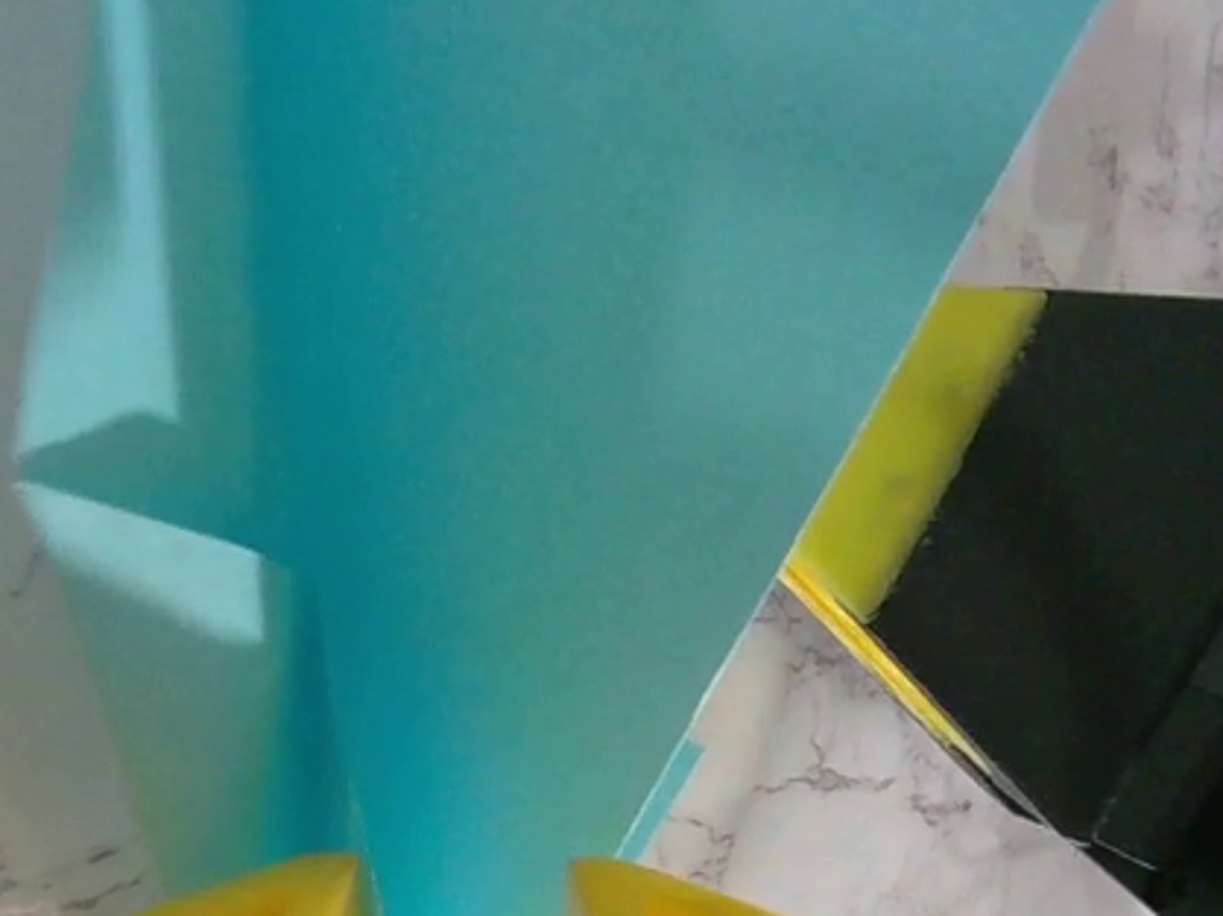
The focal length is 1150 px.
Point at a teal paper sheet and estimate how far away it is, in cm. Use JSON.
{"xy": [332, 478], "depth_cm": 10.8}
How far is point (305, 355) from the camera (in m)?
0.105
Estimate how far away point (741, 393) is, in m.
0.094
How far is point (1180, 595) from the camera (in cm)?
11.0
